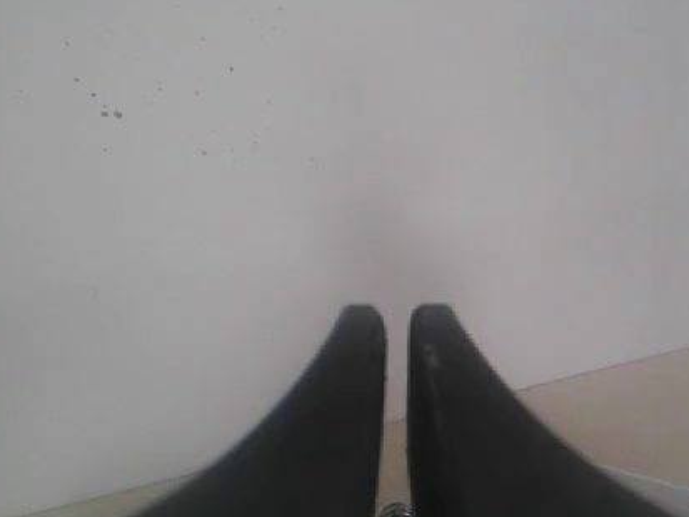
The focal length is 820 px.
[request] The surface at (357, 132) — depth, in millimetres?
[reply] Around 668 mm.
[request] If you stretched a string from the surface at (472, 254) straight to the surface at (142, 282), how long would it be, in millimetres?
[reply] Around 280 mm.
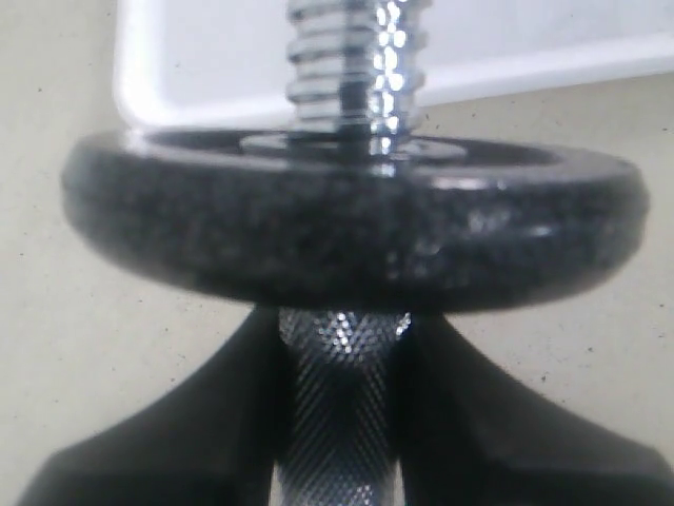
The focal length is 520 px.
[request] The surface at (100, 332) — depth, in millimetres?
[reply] Around 232 mm.
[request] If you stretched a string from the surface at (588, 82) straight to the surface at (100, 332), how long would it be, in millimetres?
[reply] Around 232 mm.
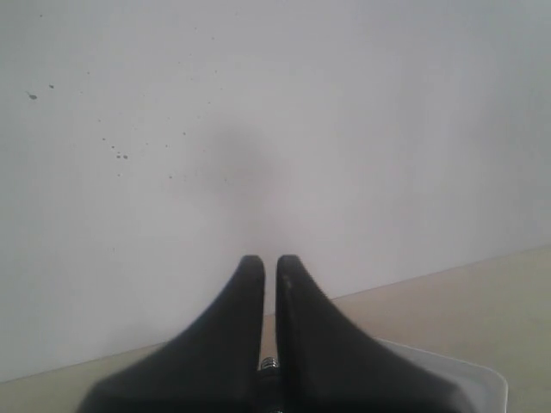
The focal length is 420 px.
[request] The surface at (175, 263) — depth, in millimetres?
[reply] Around 672 mm.
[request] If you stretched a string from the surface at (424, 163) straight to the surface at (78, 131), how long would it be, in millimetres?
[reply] Around 574 mm.
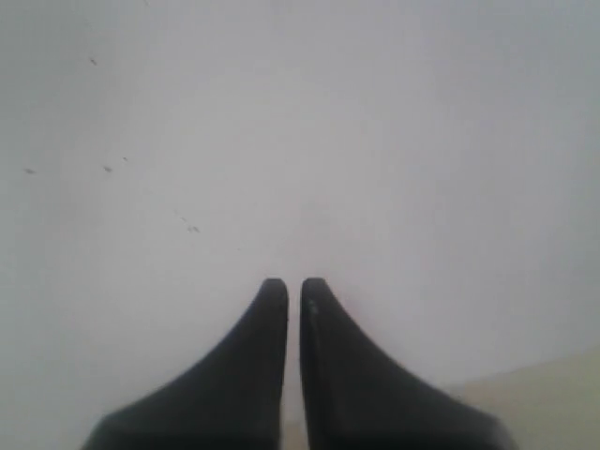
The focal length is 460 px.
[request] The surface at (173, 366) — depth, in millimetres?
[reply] Around 670 mm.
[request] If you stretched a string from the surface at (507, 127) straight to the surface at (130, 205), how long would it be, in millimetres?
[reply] Around 590 mm.
